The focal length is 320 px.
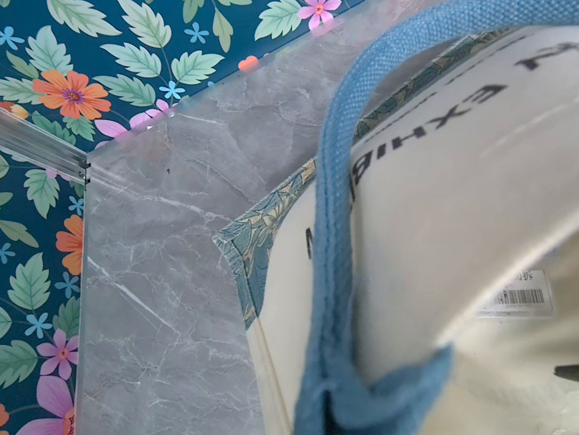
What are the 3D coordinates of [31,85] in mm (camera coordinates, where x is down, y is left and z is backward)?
(-169, 342, -498)

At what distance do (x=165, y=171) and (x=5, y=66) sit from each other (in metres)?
0.217

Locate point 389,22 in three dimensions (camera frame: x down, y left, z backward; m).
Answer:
(-0.243, -0.135, -0.409)

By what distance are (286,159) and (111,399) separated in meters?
0.339

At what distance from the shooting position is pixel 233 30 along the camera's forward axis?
0.465 meters

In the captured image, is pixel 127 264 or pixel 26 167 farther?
pixel 26 167

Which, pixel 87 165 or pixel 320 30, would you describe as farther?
pixel 87 165

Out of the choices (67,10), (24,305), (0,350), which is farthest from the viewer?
(24,305)

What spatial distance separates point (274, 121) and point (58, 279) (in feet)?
1.287

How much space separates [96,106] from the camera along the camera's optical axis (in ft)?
1.767

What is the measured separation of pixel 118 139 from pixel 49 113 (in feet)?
0.291

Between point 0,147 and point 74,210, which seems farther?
point 74,210

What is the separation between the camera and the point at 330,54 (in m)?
0.440

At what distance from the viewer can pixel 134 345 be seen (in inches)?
17.10

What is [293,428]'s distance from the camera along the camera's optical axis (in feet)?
0.257

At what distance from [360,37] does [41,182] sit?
20.82 inches

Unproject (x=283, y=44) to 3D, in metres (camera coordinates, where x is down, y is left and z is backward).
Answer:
(-0.243, 0.006, -0.487)

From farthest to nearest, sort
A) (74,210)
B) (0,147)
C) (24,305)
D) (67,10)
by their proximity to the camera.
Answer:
(74,210) > (0,147) > (24,305) > (67,10)

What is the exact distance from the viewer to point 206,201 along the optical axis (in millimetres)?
453

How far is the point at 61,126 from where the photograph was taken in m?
0.560

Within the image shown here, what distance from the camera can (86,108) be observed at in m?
0.539

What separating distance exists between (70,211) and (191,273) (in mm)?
291

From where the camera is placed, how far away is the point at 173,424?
0.377 metres
